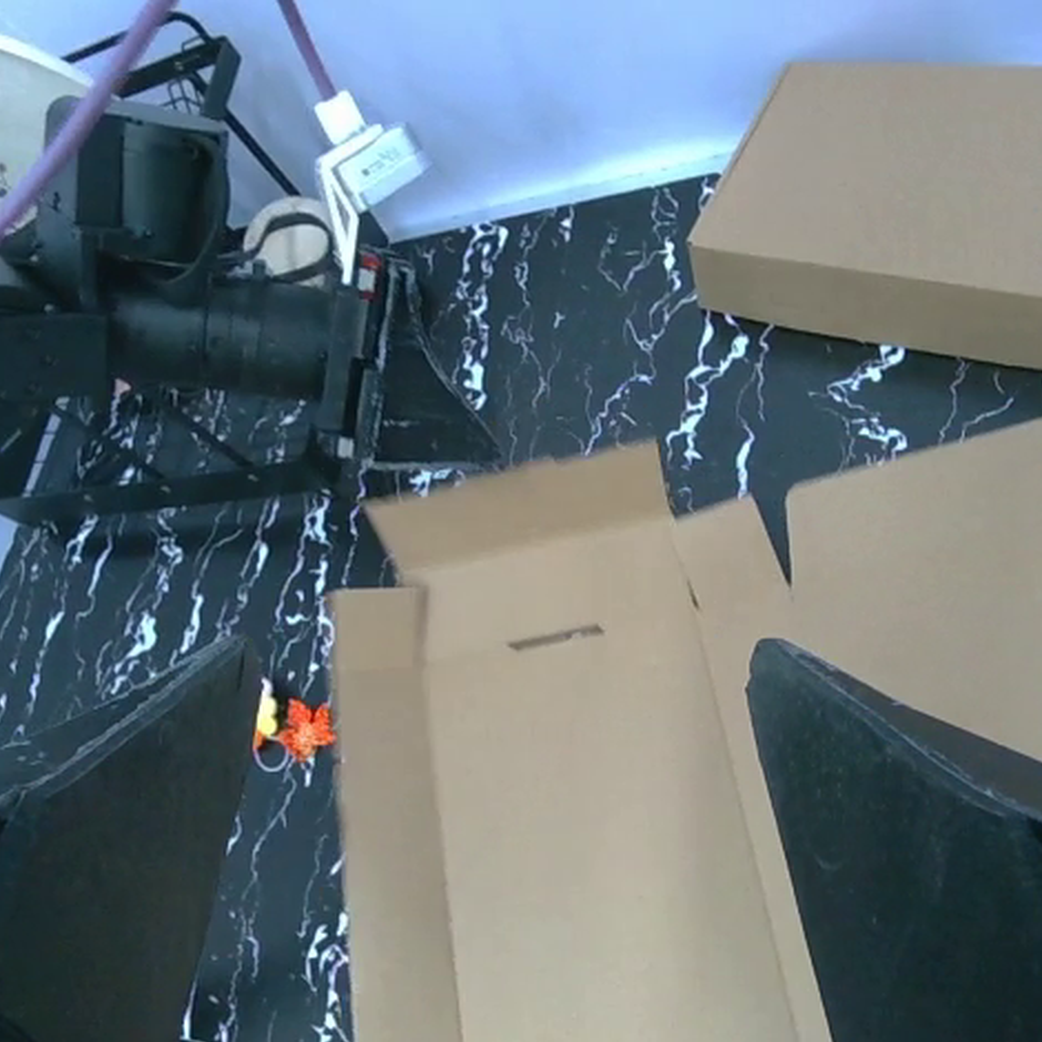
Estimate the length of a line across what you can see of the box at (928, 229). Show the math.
Actual span ~ 20.0 cm
Edge pixels: (909, 346), (955, 66)
Span in the image = sqrt((955 - 909)**2 + (346 - 66)**2) = 284 px
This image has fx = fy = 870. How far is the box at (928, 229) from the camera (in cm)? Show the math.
Distance = focal length * actual span / span in the image = 870 * 20.0 / 284 = 61.3 cm
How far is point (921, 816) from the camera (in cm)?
8.7
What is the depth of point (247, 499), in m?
0.757
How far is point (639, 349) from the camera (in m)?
0.677
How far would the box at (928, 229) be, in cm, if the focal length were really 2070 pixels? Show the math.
Distance = focal length * actual span / span in the image = 2070 * 20.0 / 284 = 145.8 cm
